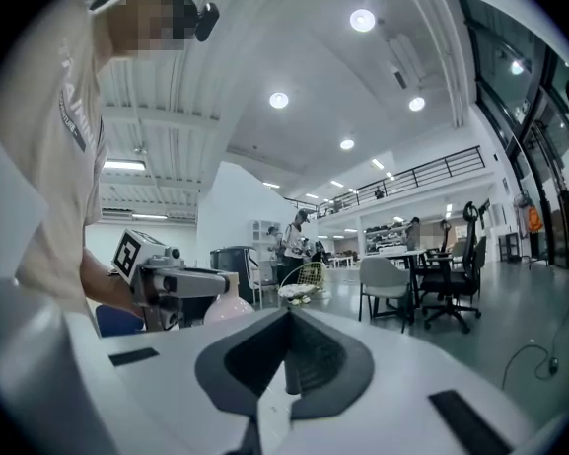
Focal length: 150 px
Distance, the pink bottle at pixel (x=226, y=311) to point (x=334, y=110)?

It comes to 6.09 m.

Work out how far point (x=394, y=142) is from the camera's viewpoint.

Close to 4.94 m.

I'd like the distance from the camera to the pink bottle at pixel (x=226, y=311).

0.18 m from the camera.

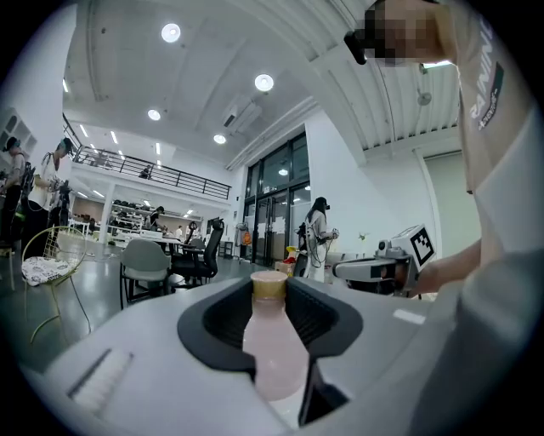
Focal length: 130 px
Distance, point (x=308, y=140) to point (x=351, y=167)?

It comes to 1.70 m.

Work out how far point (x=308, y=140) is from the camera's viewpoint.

Close to 3.42 m.

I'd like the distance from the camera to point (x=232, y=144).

5.66 m from the camera.

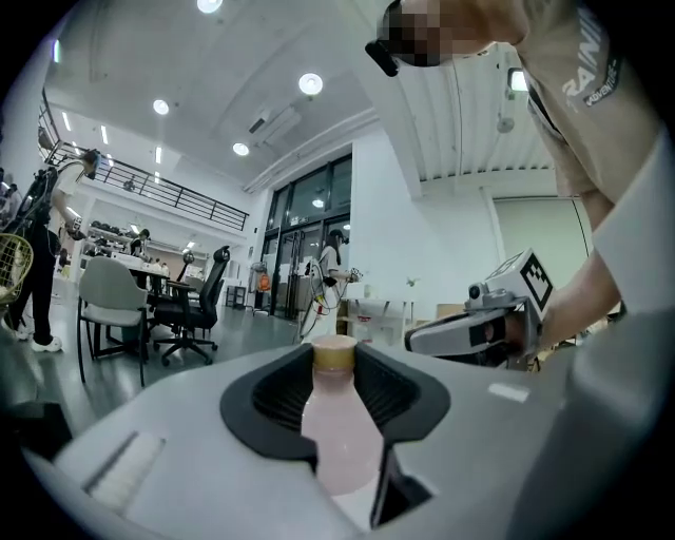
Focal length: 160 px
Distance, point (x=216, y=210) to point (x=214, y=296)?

It comes to 5.25 m.

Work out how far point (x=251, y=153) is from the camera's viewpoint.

Close to 4.54 m.

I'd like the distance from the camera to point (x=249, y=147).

4.28 m from the camera.

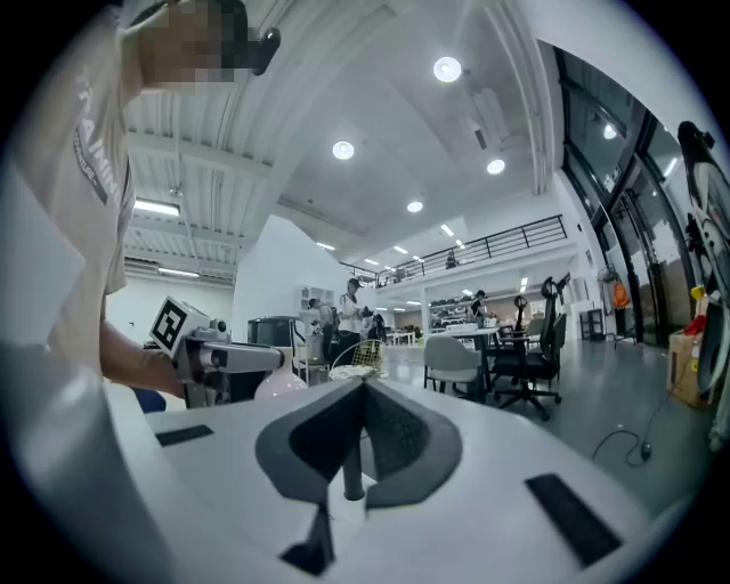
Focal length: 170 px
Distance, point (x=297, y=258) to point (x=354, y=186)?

It comes to 3.34 m.

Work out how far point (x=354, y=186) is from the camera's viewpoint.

Close to 5.36 m.

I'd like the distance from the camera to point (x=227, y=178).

1.55 m from the camera.

